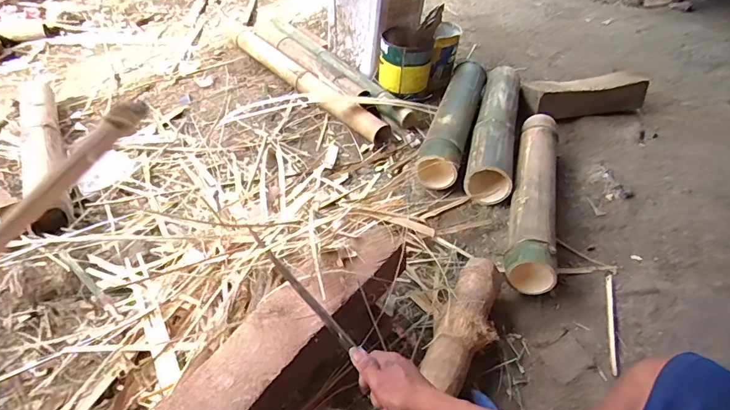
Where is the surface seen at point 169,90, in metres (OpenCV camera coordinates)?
(-0.662, -0.387, 1.514)

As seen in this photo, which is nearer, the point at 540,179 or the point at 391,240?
the point at 391,240

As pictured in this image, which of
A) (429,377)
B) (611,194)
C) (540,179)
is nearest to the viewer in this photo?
(429,377)

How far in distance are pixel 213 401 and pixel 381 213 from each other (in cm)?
56.8

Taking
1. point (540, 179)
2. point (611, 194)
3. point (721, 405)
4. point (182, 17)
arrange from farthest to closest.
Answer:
1. point (182, 17)
2. point (611, 194)
3. point (540, 179)
4. point (721, 405)

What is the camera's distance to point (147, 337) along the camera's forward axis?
0.80 metres

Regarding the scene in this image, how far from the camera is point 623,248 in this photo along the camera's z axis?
3.762 ft

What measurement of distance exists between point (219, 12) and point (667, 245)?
2008 millimetres

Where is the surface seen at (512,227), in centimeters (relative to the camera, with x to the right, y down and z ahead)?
(34.1, 5.3, 101.7)

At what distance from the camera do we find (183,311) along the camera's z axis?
0.86 meters

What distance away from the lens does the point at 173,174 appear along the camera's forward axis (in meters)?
1.21

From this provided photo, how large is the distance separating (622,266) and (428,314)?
0.55 metres

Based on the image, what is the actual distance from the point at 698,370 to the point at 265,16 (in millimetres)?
2093

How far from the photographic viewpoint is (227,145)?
4.318 ft

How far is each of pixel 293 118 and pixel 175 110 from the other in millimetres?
363

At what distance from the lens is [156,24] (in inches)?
77.29

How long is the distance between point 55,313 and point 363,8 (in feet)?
4.08

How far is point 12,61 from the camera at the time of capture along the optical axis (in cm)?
167.2

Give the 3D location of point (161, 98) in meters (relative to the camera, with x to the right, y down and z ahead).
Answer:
(-0.669, -0.350, 1.474)

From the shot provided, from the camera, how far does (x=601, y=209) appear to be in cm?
124.9

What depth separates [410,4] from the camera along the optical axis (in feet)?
5.06

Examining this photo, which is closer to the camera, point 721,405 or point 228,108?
point 721,405

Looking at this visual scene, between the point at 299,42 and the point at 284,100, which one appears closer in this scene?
the point at 284,100
